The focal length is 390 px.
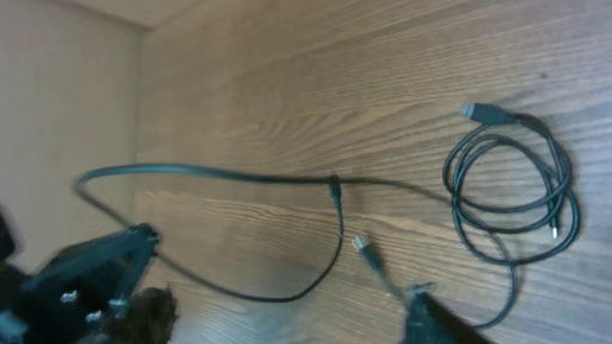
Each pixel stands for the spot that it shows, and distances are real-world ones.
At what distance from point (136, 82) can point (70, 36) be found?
167 millimetres

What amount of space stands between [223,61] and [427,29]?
378 mm

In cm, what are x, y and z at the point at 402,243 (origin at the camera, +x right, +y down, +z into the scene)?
(10.0, 7.5, 40.5)

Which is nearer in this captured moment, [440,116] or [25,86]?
[440,116]

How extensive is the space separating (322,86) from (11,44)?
663 mm

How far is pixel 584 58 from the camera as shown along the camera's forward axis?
0.993 feet

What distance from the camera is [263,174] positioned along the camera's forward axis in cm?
56.9

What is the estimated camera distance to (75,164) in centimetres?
82.1

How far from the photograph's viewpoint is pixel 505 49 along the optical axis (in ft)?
1.124

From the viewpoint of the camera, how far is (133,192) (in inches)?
35.81

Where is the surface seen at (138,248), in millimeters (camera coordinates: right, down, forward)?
(-113, 51, 255)

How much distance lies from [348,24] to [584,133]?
279mm

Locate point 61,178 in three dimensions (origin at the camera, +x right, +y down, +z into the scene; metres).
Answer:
(-0.525, 0.014, 0.802)

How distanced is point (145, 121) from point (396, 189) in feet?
2.223

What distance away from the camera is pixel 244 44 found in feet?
2.031

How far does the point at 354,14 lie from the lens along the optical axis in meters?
0.463

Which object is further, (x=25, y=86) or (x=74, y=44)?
(x=74, y=44)

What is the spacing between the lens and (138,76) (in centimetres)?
92.1

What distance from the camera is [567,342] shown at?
30.3cm

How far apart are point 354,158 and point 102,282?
0.292 metres

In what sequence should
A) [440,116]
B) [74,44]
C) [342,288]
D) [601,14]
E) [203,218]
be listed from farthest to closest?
[74,44] > [203,218] > [342,288] > [440,116] > [601,14]

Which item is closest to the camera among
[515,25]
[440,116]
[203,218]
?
[515,25]

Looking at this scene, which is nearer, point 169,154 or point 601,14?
point 601,14
